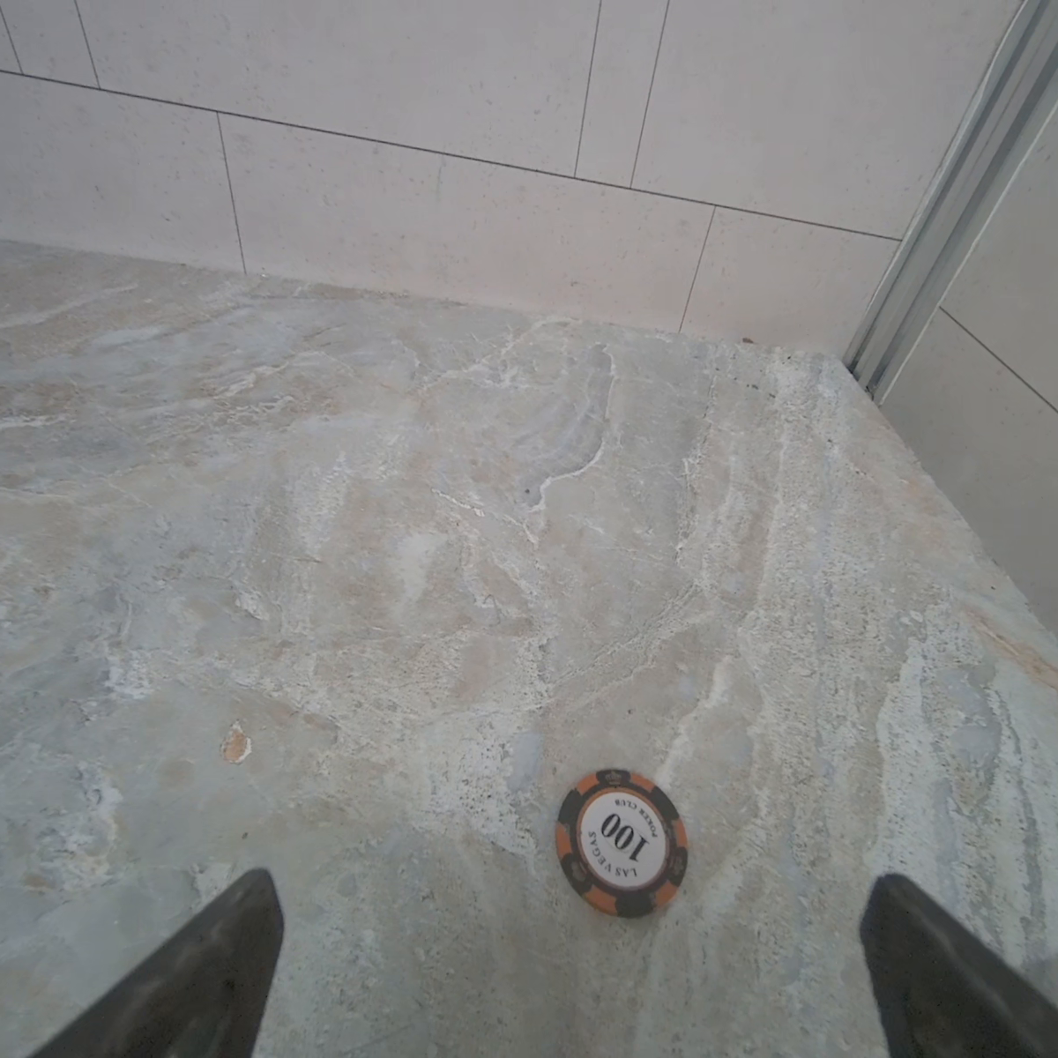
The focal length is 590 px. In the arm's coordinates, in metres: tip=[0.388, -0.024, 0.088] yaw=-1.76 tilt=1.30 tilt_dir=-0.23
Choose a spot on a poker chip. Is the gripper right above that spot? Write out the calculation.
Poker chip: at (622, 843)
Where the gripper would land: (529, 1022)
Error right in the picture: about 0.025 m
Error up in the picture: about 0.041 m
Picture right, in the arm's axes = (cos(yaw), sin(yaw)) = (cos(-1.76), sin(-1.76)) = (-0.188, -0.982)
Picture up, in the arm's axes = (-sin(yaw), cos(yaw)) = (0.982, -0.188)
Move = error right * picture right + error up * picture up = 0.025 * (-0.188, -0.982) + 0.041 * (0.982, -0.188) = (0.036, -0.032) m
Goal = tip + move = (0.388, -0.024) + (0.036, -0.032) = (0.424, -0.056) m
Length of the move = sqrt(0.036^2 + (-0.032)^2) = 0.048 m
Lined up (within 0.02 m)? 0.048 >= 0.02, so no
